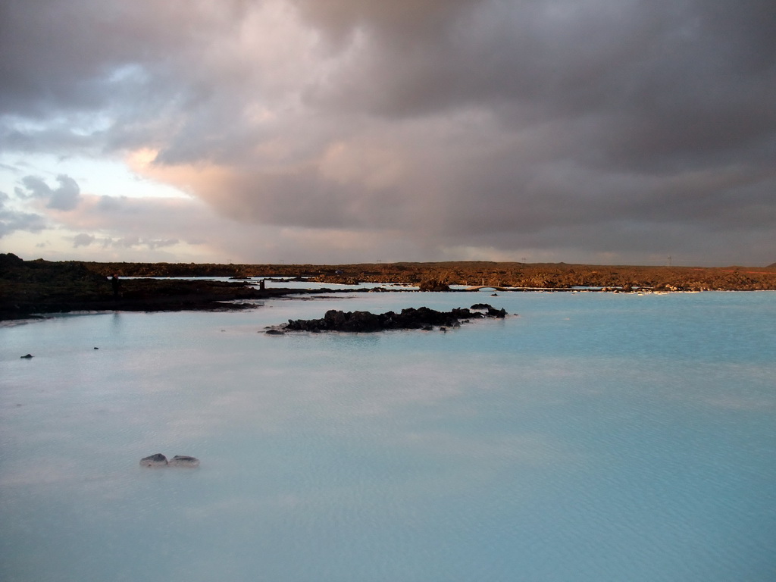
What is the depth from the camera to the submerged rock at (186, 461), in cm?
445.7
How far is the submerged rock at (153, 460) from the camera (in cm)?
444.1
